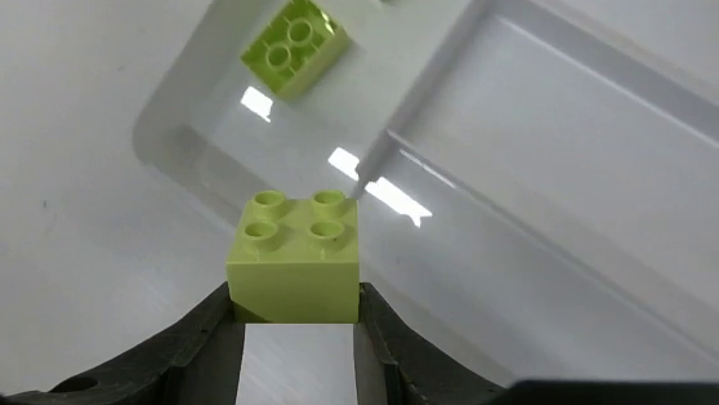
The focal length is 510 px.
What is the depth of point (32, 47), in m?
0.321
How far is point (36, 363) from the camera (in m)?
0.321
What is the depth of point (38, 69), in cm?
31.9
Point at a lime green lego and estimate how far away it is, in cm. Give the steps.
Pixel: (294, 256)
Opposite edges: (228, 257), (357, 257)
Size in the image = 357 - 228 = 129 px
Real size: about 3.1 cm
Distance = focal length * real size / size in the image = 510 * 3.1 / 129 = 12.3 cm
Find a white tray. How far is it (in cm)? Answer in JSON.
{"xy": [534, 127], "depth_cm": 24.3}
